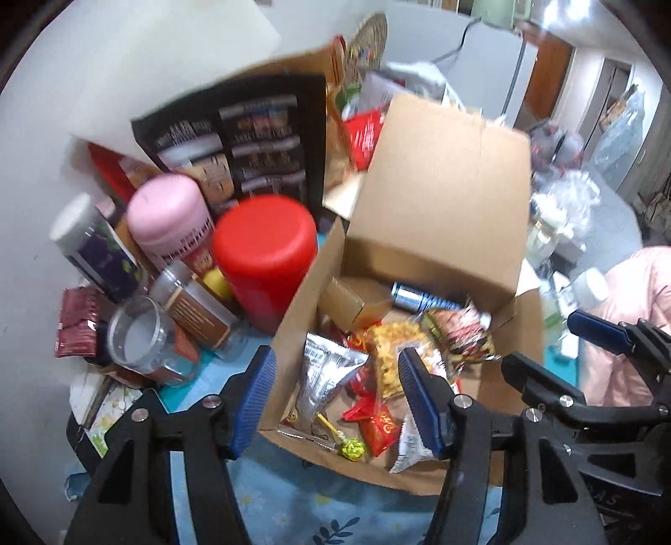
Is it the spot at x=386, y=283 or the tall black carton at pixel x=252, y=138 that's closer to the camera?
the tall black carton at pixel x=252, y=138

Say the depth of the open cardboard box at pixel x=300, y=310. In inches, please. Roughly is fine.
9 in

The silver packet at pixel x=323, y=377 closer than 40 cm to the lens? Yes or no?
yes

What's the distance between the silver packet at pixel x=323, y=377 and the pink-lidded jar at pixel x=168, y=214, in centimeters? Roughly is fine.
24 cm

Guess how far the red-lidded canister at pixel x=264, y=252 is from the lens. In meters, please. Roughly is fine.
0.21 m

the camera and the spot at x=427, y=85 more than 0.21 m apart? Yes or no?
yes

